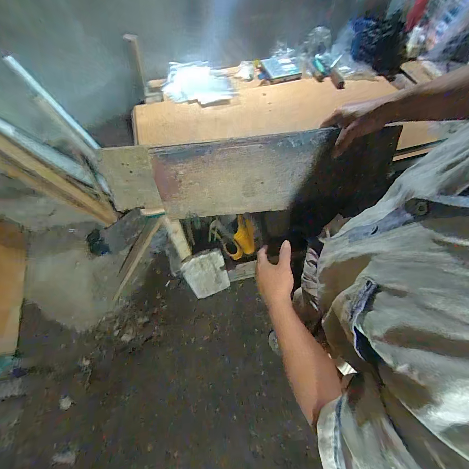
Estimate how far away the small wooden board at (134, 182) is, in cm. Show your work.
Edge pixels: (98, 151), (163, 207)
Real span: about 22.0 cm
Span in the image = sqrt((163 - 98)^2 + (207 - 151)^2) = 86 px
Focal length: about 240 px
Distance = focal length * real span / span in the image = 240 * 22.0 / 86 = 61.4 cm
